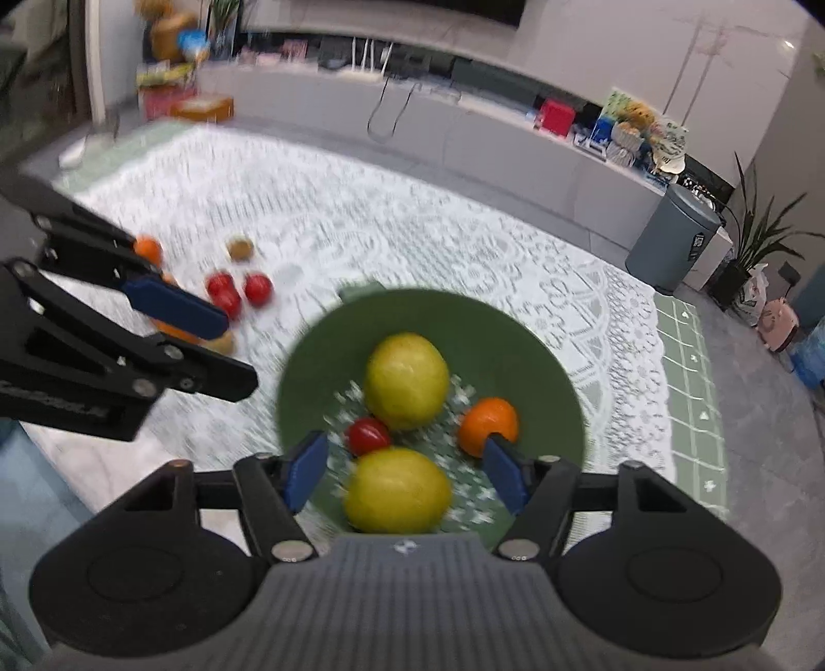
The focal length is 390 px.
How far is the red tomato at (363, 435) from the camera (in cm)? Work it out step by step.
Actual size ≈ 3.1 cm
Endpoints: (346, 442), (386, 427)
Size in pixels = √((386 − 346)² + (442 − 427)²) = 43 px
Distance from the camera = focal length × actual size ÷ size in pixels = 390 × 3.1 ÷ 43 = 28.1 cm
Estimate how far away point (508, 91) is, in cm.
143.8
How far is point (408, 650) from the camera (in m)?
0.034
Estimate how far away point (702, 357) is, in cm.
44.6
